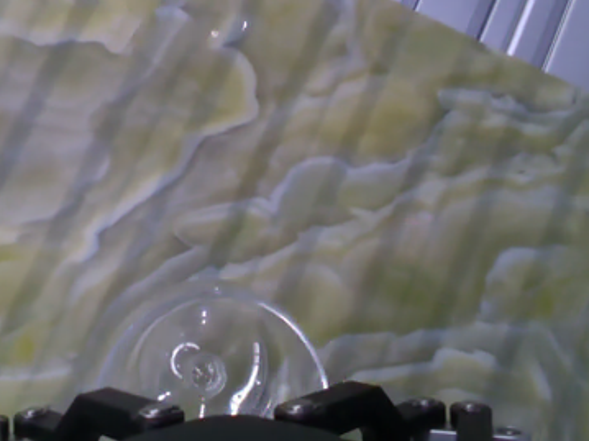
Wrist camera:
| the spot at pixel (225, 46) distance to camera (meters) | 0.392 |
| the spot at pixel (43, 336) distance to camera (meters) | 0.366 |
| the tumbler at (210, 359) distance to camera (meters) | 0.376 |
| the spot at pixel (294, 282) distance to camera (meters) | 0.387 |
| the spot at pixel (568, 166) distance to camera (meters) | 0.418 |
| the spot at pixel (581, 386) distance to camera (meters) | 0.409 |
